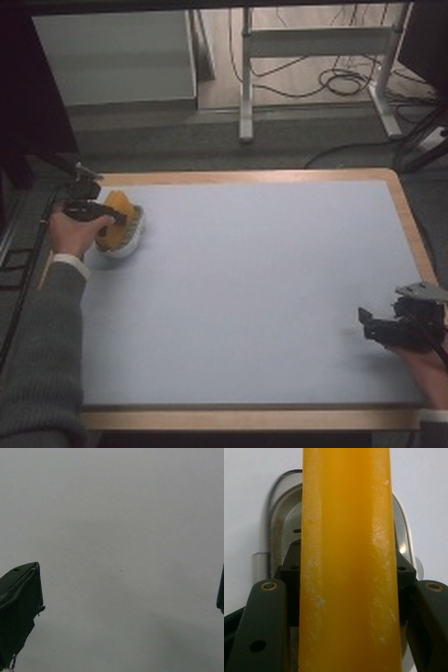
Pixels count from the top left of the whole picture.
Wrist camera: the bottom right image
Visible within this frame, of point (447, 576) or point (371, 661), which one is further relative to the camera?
point (447, 576)

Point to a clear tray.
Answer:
[278,518]

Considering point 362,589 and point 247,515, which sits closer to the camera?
point 362,589

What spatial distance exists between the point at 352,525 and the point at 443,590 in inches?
1.63

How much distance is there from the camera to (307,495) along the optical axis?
7.7 centimetres

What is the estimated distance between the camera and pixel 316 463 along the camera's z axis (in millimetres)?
77

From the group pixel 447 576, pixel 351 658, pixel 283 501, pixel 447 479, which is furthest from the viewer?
pixel 447 479

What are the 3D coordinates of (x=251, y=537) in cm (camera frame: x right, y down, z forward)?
(-6.5, -1.7, 15.2)

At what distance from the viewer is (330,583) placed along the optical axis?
0.233 feet

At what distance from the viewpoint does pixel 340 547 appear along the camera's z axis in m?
0.072

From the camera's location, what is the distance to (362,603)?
70mm

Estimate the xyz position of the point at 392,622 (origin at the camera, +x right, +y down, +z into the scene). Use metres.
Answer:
(0.019, 0.021, 0.070)

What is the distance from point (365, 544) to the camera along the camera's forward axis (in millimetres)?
73

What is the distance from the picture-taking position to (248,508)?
15.5 cm

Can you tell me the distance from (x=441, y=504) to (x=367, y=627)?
0.179 metres

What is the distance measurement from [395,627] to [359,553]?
0.028 m

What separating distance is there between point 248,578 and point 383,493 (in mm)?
113

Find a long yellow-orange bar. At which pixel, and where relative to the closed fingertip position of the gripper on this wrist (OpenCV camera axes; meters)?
(348, 559), offset (0.005, 0.004, -0.036)

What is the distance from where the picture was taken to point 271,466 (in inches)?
6.54
